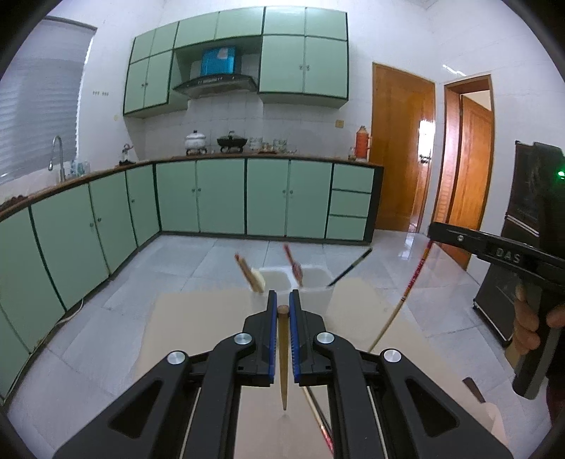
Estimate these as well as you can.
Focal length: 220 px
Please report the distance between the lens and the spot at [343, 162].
I'd say 167.1cm.
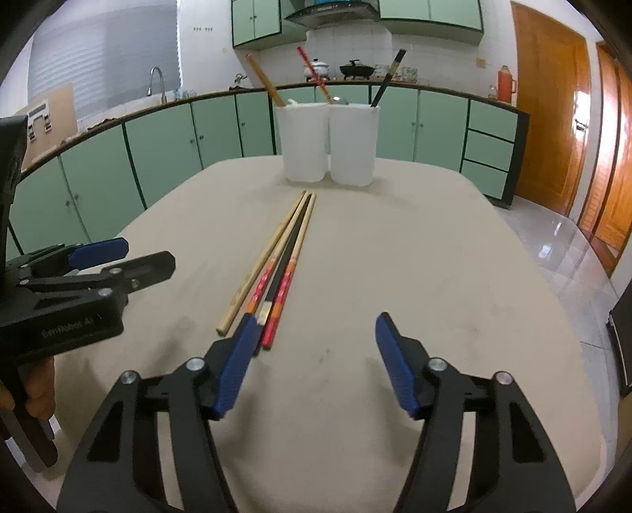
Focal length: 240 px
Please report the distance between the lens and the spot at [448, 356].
I'd say 13.3cm.
